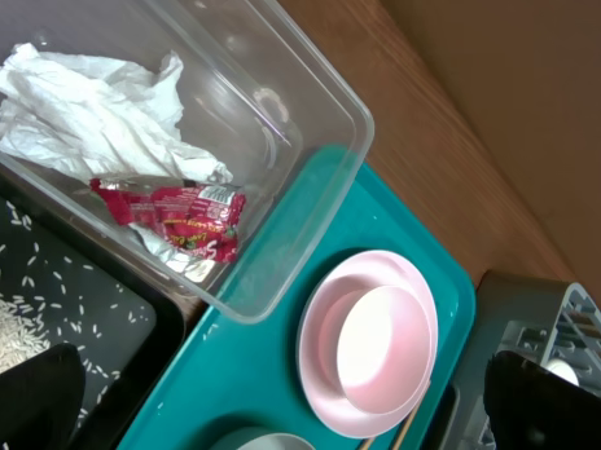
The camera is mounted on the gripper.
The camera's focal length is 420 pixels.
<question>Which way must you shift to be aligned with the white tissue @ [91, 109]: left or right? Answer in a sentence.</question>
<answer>With the gripper as reference, the white tissue @ [91, 109] sits to the left.</answer>
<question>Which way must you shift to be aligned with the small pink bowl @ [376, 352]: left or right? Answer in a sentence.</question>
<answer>With the gripper as reference, the small pink bowl sits to the right.</answer>
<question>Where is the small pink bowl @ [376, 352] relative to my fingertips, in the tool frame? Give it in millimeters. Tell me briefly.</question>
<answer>You'd move 94 mm right, 250 mm down and 266 mm forward.</answer>
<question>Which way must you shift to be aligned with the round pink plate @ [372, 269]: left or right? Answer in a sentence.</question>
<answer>With the gripper as reference, the round pink plate sits to the right.</answer>
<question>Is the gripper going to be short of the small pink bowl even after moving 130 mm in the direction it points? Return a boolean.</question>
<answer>true</answer>
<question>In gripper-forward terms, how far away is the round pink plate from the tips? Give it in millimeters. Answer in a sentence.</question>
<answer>The approach-axis offset between the TCP and the round pink plate is 297 mm.</answer>
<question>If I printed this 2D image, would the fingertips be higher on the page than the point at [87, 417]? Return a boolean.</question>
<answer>True.</answer>
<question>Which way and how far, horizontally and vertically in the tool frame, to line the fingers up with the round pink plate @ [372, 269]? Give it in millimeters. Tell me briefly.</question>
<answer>Move 88 mm right and 166 mm down.</answer>
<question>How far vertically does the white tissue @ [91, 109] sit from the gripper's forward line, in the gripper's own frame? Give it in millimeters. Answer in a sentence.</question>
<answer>According to the wrist camera, the white tissue @ [91, 109] sits relative to the claw's center line at 17 mm up.</answer>
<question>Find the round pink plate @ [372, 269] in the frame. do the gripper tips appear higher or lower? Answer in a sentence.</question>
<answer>The gripper tips are lower in the frame.</answer>
